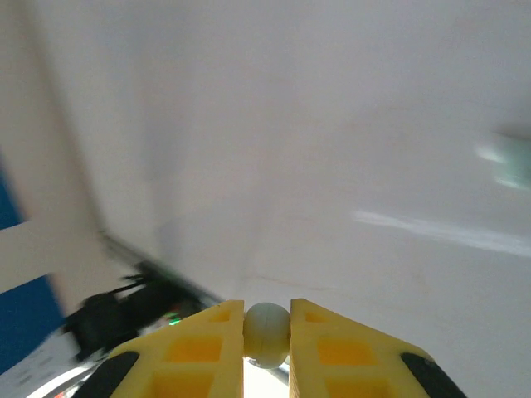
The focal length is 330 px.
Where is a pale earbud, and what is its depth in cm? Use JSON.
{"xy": [265, 334], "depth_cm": 8.2}
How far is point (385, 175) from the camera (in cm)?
19.8
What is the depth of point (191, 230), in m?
0.416
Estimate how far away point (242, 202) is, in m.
0.314
